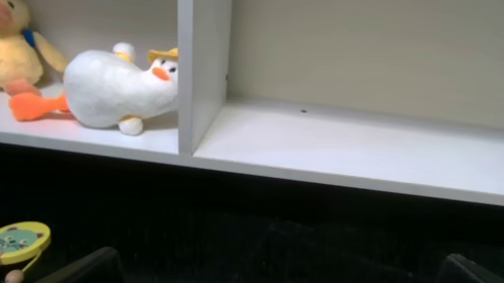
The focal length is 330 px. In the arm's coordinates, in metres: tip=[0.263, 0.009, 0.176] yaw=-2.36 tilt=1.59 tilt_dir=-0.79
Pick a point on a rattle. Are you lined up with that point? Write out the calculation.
Rattle: at (9, 243)
Going straight down, the gripper lands: below the picture
Error right in the picture ≈ -0.242 m
Error up in the picture ≈ 0.157 m
Picture right, in the arm's axes = (cos(yaw), sin(yaw)) = (cos(-2.36), sin(-2.36)) = (-0.710, -0.704)
Picture up, in the arm's axes = (-sin(yaw), cos(yaw)) = (0.704, -0.710)
Move = error right * picture right + error up * picture up = -0.242 * (-0.710, -0.704) + 0.157 * (0.704, -0.710) = (0.282, 0.059) m
Goal = tip + move = (0.263, 0.009) + (0.282, 0.059) = (0.545, 0.068) m
Distance to move = sqrt(0.282^2 + 0.059^2) = 0.288 m
Lined up (within 0.02 m)? 0.288 >= 0.02, so no
